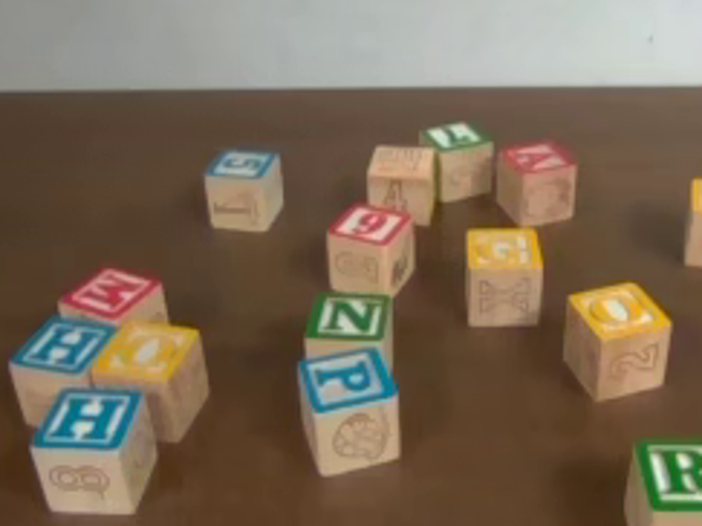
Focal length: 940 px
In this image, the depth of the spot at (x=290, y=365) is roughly 39.0 centimetres.
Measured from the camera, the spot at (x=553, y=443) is 34.4 centimetres away.
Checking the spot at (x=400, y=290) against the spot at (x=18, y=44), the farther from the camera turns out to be the spot at (x=18, y=44).
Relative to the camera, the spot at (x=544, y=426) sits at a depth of 35.2 centimetres.
